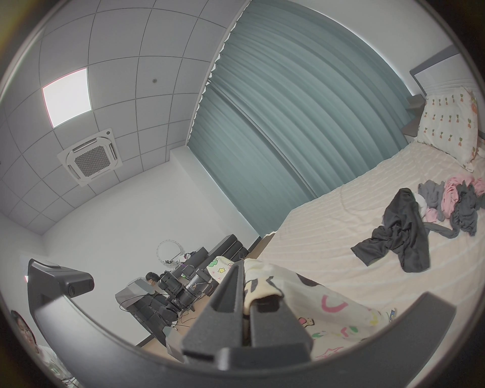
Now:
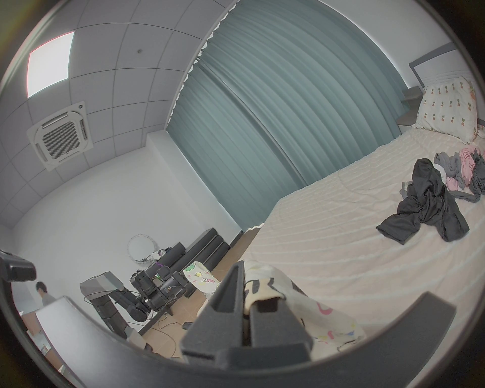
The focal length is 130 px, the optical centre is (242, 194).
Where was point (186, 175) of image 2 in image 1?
[208, 186]
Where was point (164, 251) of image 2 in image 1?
[189, 254]
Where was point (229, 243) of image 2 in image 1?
[247, 248]
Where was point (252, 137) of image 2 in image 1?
[265, 153]
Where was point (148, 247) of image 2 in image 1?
[174, 250]
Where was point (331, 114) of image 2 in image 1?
[335, 130]
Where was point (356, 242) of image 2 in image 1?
[335, 258]
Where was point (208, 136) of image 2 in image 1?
[225, 152]
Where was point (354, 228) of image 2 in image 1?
[337, 245]
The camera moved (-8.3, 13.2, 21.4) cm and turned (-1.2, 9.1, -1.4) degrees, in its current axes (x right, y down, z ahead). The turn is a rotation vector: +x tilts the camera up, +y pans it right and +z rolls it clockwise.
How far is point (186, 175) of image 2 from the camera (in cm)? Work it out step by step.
Same point in image 1: (208, 186)
Lens distortion: small
Without the rotation = (208, 186) rotated by (1.2, -9.1, 1.4) degrees = (185, 182)
Shift in y = 182 − 175 = 7 px, too small to triangulate
Depth ≈ 248.4 cm
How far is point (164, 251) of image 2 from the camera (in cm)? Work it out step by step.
Same point in image 1: (189, 254)
Lens distortion: too large to triangulate
Depth ≈ 180.4 cm
